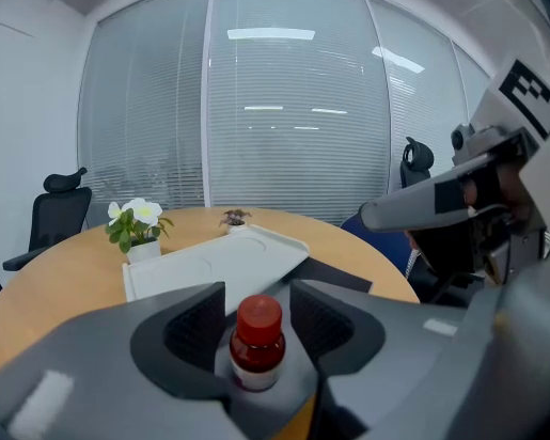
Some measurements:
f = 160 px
How far away from the viewer does the spot at (193, 198) sit? Use a full sentence. -> The range from the camera to the spot at (193, 198) is 0.845 m.
What's the depth of the spot at (309, 118) in this frame? Use a full sentence. -> Relative to the camera, the spot at (309, 118) sits at a depth of 0.775 m.
How far away does the spot at (307, 84) sit from the point where this was shot? Use a full sentence. -> Relative to the camera, the spot at (307, 84) sits at a depth of 0.714 m.
